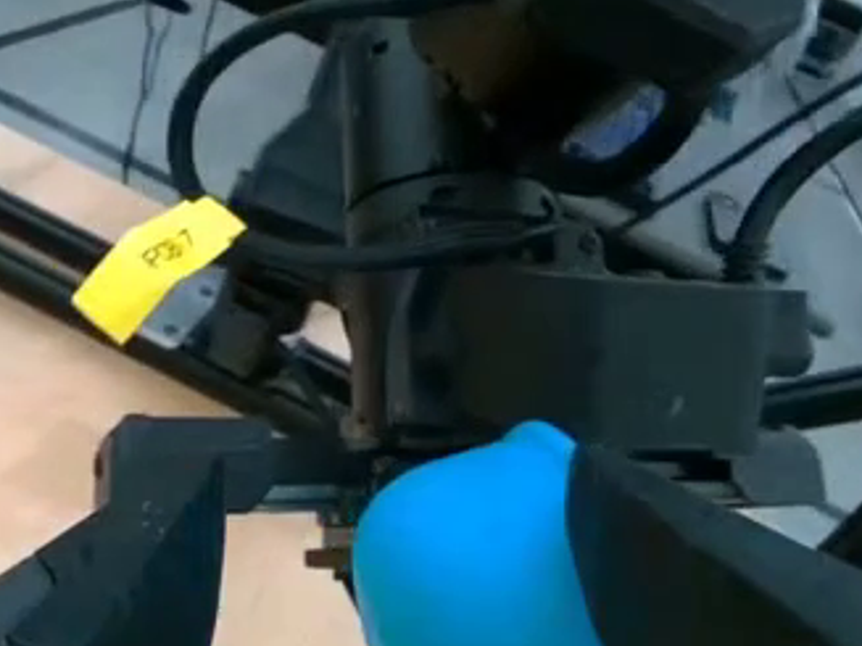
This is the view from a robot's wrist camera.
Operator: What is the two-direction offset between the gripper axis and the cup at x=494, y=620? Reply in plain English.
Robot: Lining the jaws up with the cup at x=494, y=620 requires a translation of 0.5 inches right and 0.5 inches down.
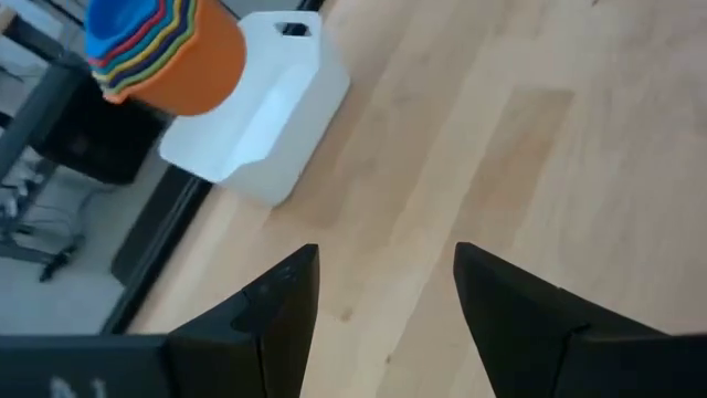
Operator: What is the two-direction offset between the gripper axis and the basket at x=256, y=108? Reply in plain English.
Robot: Lining the jaws up with the basket at x=256, y=108 requires a translation of 5.6 inches left and 0.4 inches up.
